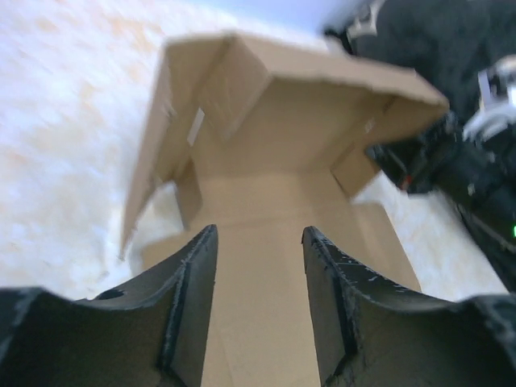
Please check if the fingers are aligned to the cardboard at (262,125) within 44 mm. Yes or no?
no
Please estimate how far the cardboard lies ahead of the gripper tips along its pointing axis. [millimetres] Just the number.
188
